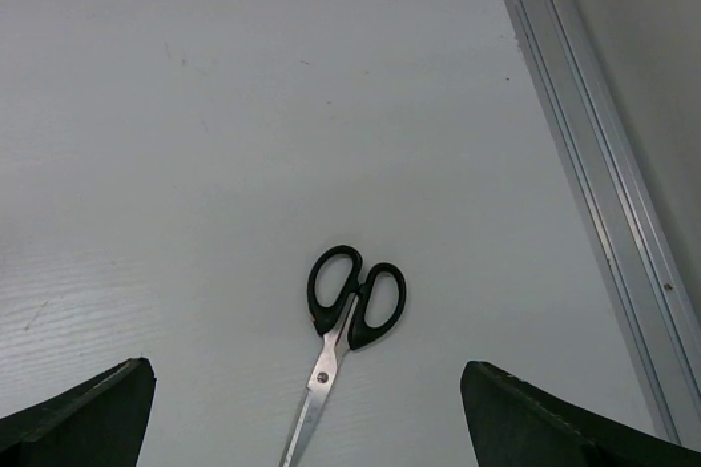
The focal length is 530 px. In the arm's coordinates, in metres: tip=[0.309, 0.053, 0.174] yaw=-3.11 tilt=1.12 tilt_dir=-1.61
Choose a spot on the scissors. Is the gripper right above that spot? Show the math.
Scissors: pixel (342, 321)
Spot straight below the gripper: (269, 409)
Gap right in the picture ≈ 0.046 m
Gap up in the picture ≈ 0.055 m
Picture right, in the arm's axes = (cos(yaw), sin(yaw)) = (cos(-3.11), sin(-3.11)) = (-1.000, -0.032)
Picture up, in the arm's axes = (-sin(yaw), cos(yaw)) = (0.032, -1.000)
Move = gap right × picture right + gap up × picture up = 0.046 × (-1.000, -0.032) + 0.055 × (0.032, -1.000) = (-0.044, -0.056) m
Goal = tip + move = (0.309, 0.053) + (-0.044, -0.056) = (0.265, -0.003) m
Distance to move = √((-0.044)² + (-0.056)²) = 0.071 m
Lined up (within 0.02 m)? 0.071 ≥ 0.02, so no
